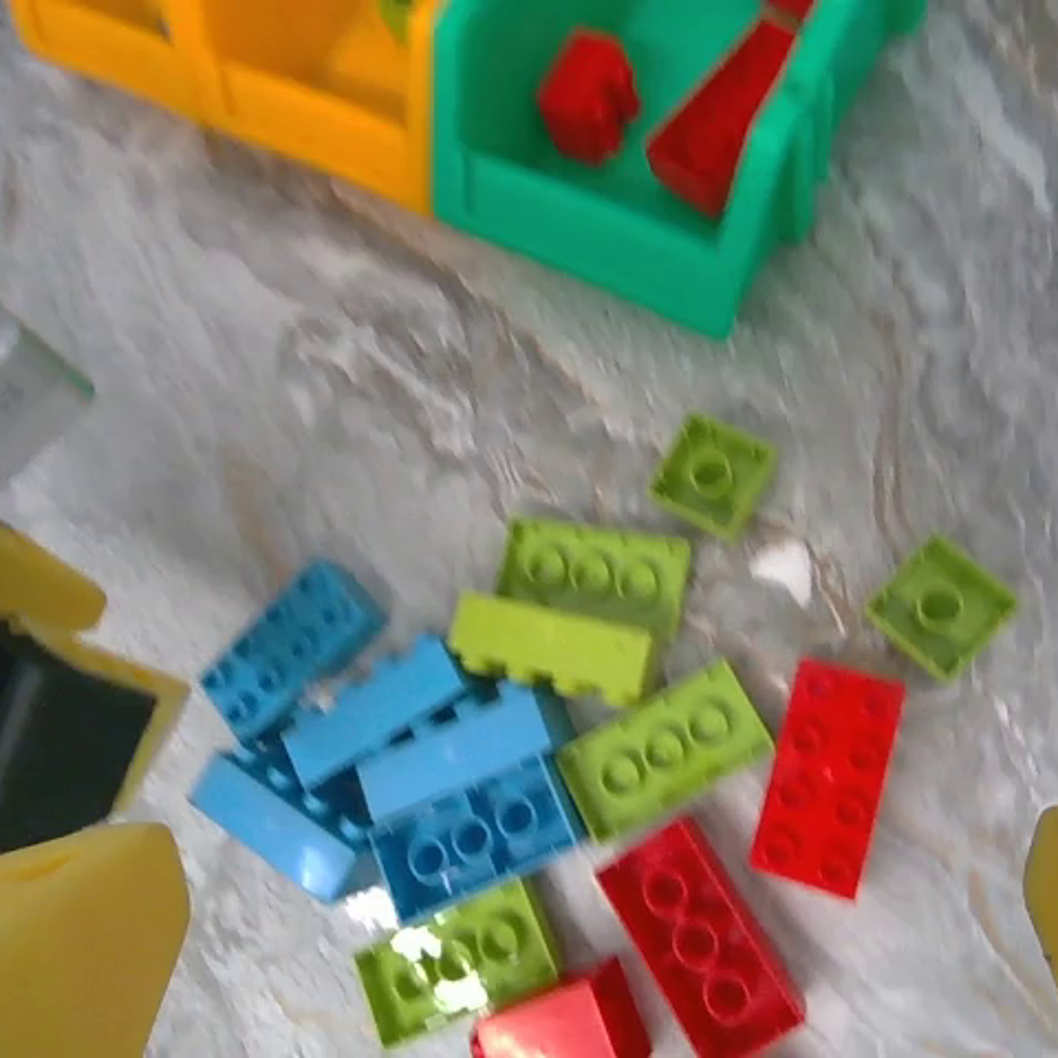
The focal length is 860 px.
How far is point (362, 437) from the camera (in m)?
0.336
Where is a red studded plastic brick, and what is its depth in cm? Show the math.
Pixel: (845, 715)
Edges: (802, 880), (853, 672)
Size in pixels = sqrt((853 - 802)**2 + (880 - 672)**2) = 214 px
Physical size ~ 6.1 cm
Distance = focal length * physical size / size in pixels = 860 * 6.1 / 214 = 24.5 cm
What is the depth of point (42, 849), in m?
0.085
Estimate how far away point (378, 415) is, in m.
0.336
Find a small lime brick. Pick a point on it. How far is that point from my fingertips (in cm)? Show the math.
Where the fingertips would meet: pixel (605, 855), depth ~ 9.3 cm
Small lime brick: pixel (942, 607), depth ~ 25.0 cm
Ahead = object depth - fingertip depth = 25.0 - 9.3 = 15.7 cm
Right of the fingertips ~ 10.0 cm
Down from the fingertips ~ -1.3 cm
Total distance = sqrt(ahead**2 + right**2 + down**2) = sqrt(15.7**2 + 10.0**2 + (-1.3)**2) = 18.7 cm
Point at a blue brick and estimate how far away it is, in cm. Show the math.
Pixel: (316, 627)
Edges: (226, 717), (358, 584)
Size in pixels = sqrt((358 - 226)**2 + (717 - 584)**2) = 187 px
Physical size ~ 6.5 cm
Distance = focal length * physical size / size in pixels = 860 * 6.5 / 187 = 29.9 cm
